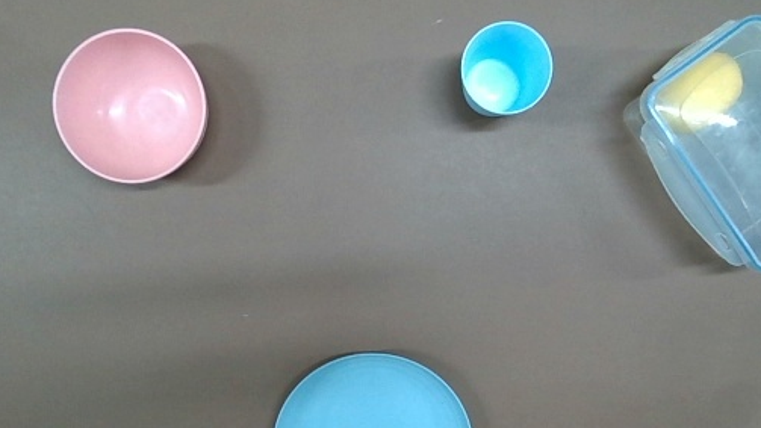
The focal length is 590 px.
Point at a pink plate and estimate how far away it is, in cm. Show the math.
Pixel: (127, 96)
Endpoints: (53, 105), (206, 105)
Span in pixels = 206 − 53 = 153 px
Physical span ≈ 13.5 cm
Distance from the camera = focal length × physical span / span in pixels = 590 × 13.5 / 153 = 52.1 cm
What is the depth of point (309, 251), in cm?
58.6
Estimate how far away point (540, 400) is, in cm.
60.2
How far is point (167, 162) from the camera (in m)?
0.559
